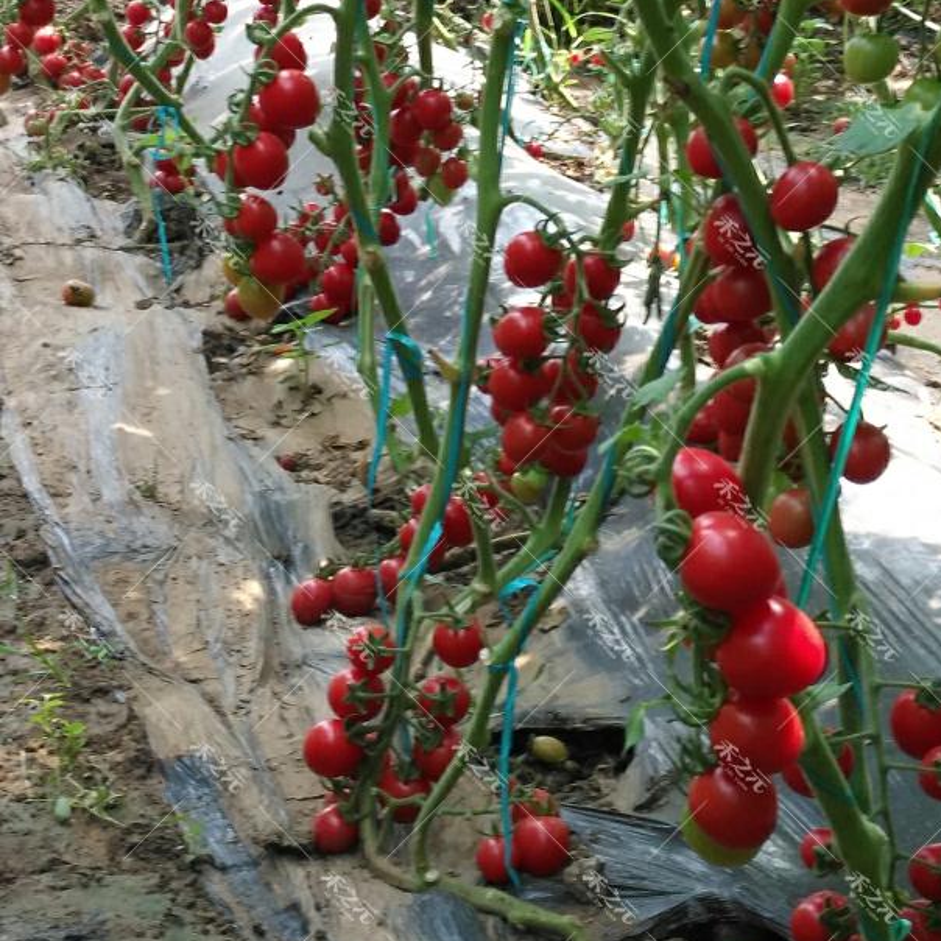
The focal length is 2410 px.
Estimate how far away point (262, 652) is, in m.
1.434
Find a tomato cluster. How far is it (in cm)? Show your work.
Position in the image: (541, 371)
Edges: (530, 497), (564, 242)
Span in the image = sqrt((564 - 530)**2 + (497 - 242)**2) = 257 px
True span ~ 11.8 cm
Distance = focal length * true span / span in the image = 2410 * 11.8 / 257 = 110.7 cm
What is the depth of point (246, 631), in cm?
145.6
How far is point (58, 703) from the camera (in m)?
1.357
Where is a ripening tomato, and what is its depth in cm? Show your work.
Position in the image: (771, 650)
Edges: (718, 664), (821, 639)
Span in the image = sqrt((821 - 718)**2 + (664 - 639)**2) = 106 px
True span ~ 3.5 cm
Distance = focal length * true span / span in the image = 2410 * 3.5 / 106 = 79.6 cm
